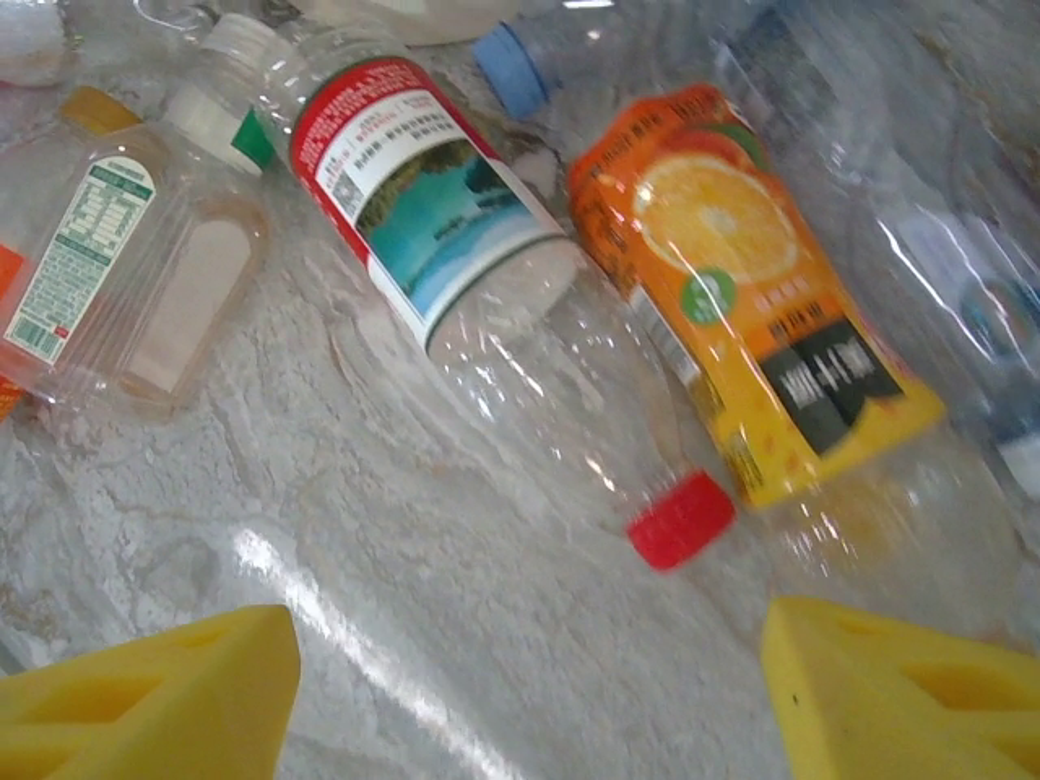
(1) Planning a pinch grasp: is the orange juice bottle at (740, 309) narrower than the 3 centimetres finger gap?
Solution: No.
(2) The orange juice bottle at (740, 309) — how long is it, in centimetres?
Solution: In real life, the orange juice bottle at (740, 309) is about 19.1 centimetres long.
(3) I want to know how far the orange juice bottle at (740, 309) is from the camera. In centimetres, please.
Solution: Measured from the camera, the orange juice bottle at (740, 309) is 17.6 centimetres away.
(4) Depth reading at the green-white label at (82, 257), in centimetres?
Solution: In this image, the depth of the green-white label at (82, 257) is roughly 22.2 centimetres.
